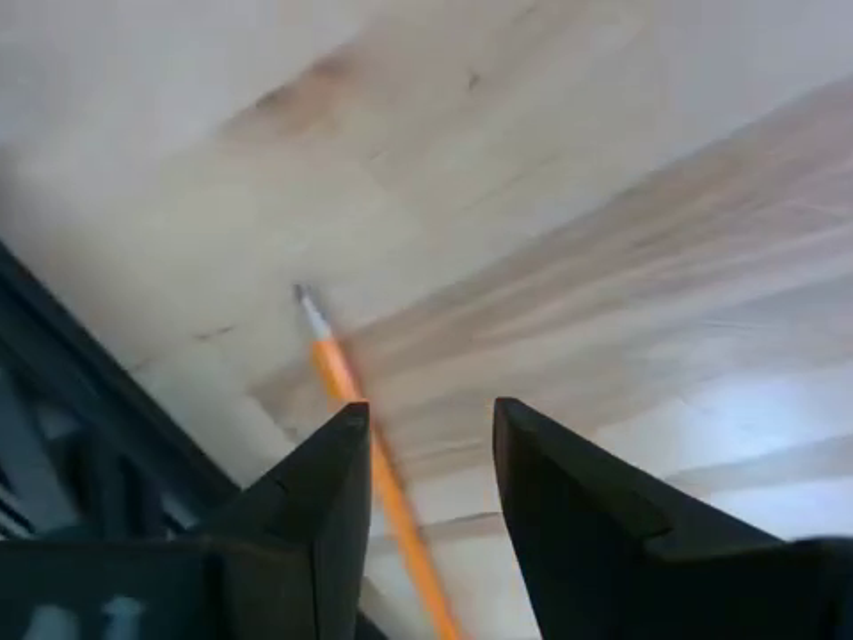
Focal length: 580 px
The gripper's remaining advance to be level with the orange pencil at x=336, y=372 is 3.8 centimetres.
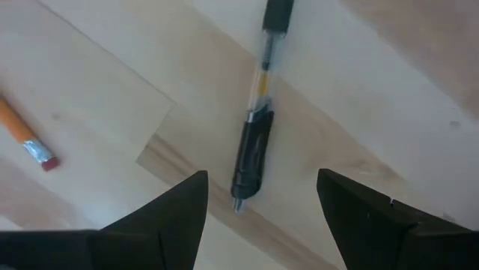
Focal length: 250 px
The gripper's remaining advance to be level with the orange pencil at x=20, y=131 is 3.0 centimetres.
